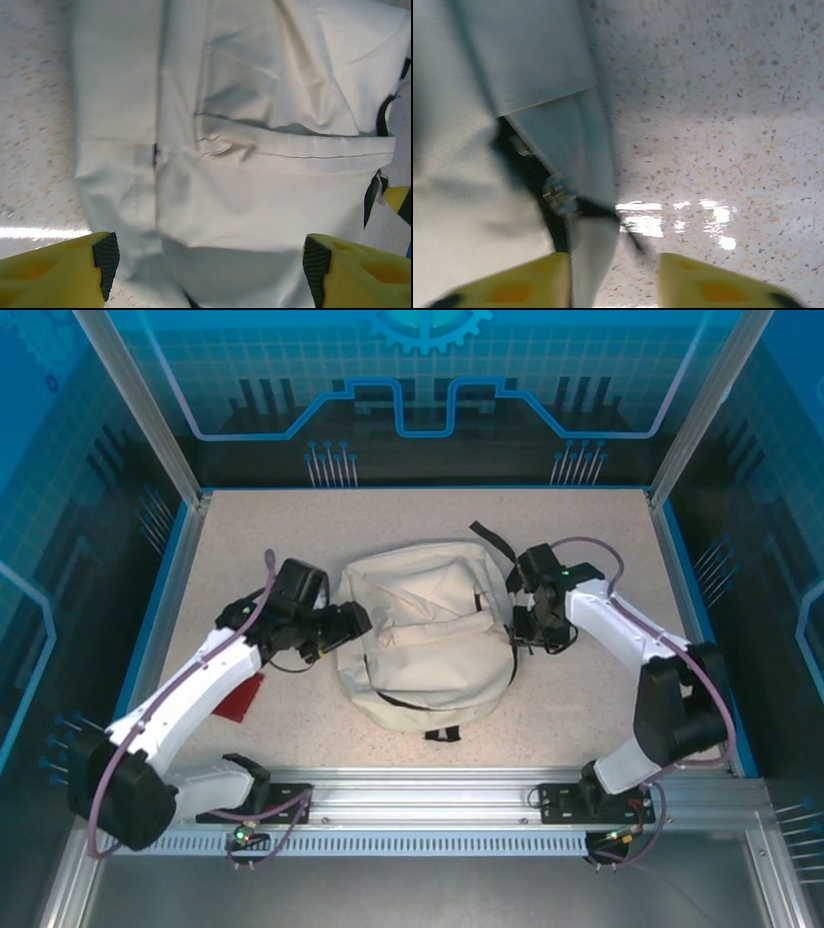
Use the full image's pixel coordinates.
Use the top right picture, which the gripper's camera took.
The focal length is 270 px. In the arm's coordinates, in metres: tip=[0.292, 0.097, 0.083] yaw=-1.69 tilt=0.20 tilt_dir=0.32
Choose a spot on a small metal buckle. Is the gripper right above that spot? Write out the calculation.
Small metal buckle: at (554, 190)
Going straight down, the gripper lands at: (623, 190)
Gap right in the picture ≈ -0.023 m
Gap up in the picture ≈ 0.022 m
Picture right, in the arm's axes = (cos(yaw), sin(yaw)) = (cos(-1.69), sin(-1.69)) = (-0.119, -0.993)
Picture up, in the arm's axes = (-sin(yaw), cos(yaw)) = (0.993, -0.119)
Move = gap right × picture right + gap up × picture up = -0.023 × (-0.119, -0.993) + 0.022 × (0.993, -0.119) = (0.025, 0.020) m
Goal = tip + move = (0.292, 0.097) + (0.025, 0.020) = (0.317, 0.117) m
Length of the move = √(0.025² + 0.020²) = 0.032 m
Lined up (within 0.02 m)? 0.032 ≥ 0.02, so no
